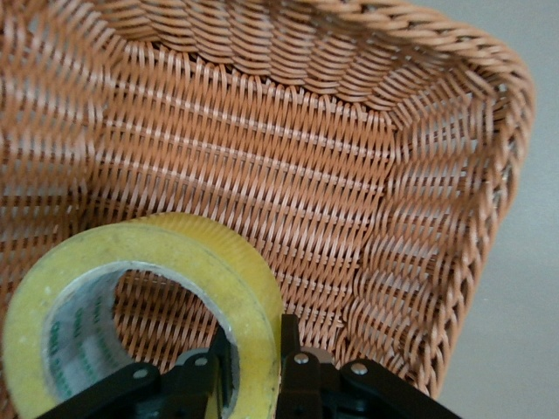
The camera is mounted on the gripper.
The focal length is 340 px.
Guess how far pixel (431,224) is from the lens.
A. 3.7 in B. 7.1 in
B. 7.1 in
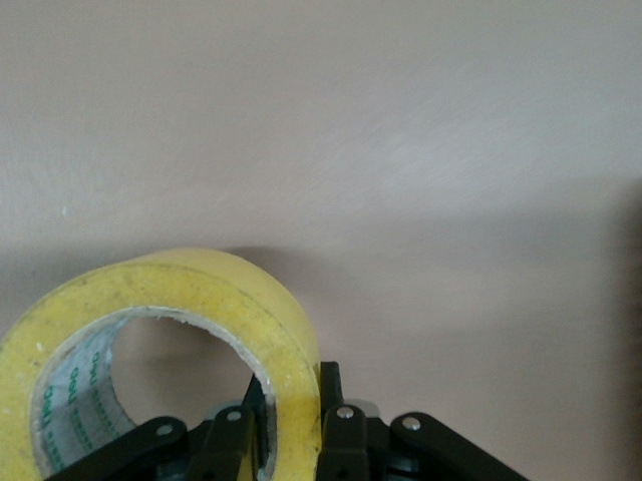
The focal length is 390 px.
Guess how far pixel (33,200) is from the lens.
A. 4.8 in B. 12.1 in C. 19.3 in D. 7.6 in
D. 7.6 in
